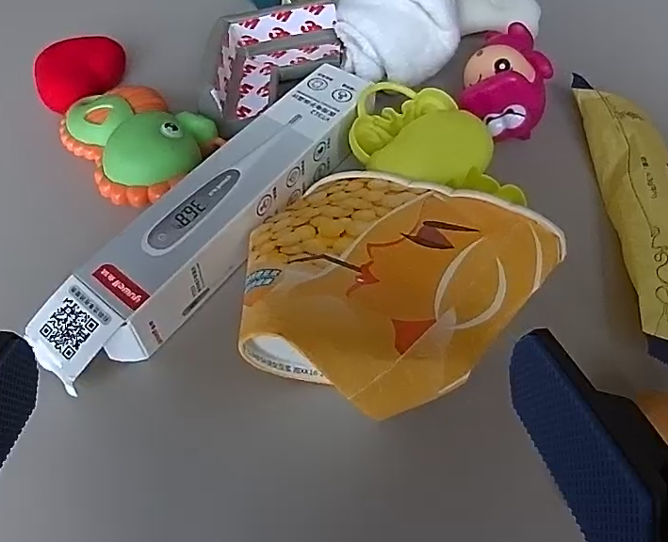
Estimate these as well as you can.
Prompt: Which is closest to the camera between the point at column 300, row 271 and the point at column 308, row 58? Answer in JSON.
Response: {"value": "point at column 300, row 271"}

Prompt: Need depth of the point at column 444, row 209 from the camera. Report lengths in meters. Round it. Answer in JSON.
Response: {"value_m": 0.18}

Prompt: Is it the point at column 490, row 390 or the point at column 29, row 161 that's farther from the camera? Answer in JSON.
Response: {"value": "point at column 29, row 161"}

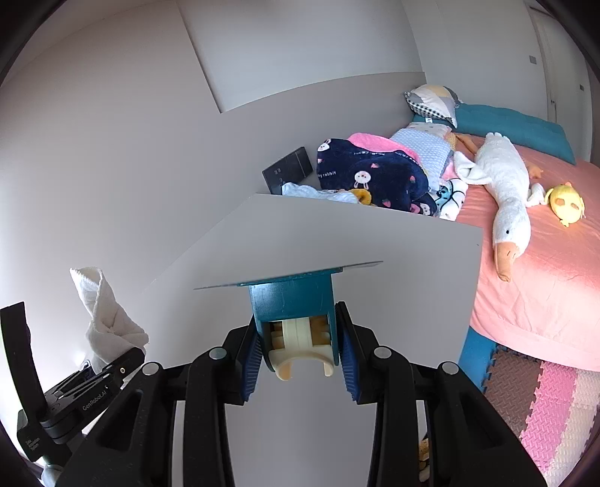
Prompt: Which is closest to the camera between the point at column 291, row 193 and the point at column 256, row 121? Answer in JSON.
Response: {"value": "point at column 256, row 121"}

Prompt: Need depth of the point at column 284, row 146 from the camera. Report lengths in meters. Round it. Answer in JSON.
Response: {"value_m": 0.58}

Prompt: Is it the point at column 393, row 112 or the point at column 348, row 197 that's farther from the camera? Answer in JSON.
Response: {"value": "point at column 393, row 112"}

